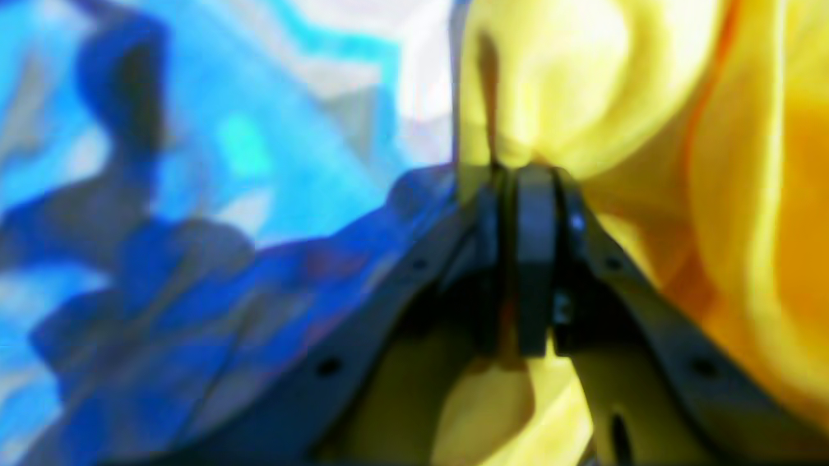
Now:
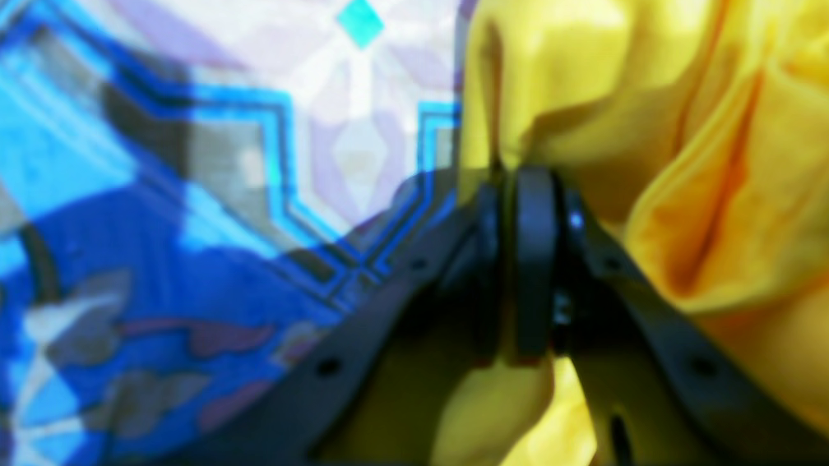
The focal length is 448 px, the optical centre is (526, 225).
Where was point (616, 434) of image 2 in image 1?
on the gripper
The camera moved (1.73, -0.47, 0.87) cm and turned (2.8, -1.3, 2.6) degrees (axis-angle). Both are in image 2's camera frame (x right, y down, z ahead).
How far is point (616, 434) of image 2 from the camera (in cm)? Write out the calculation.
In image 1: it moves with the camera, so can't triangulate
Depth ≈ 8.1 cm
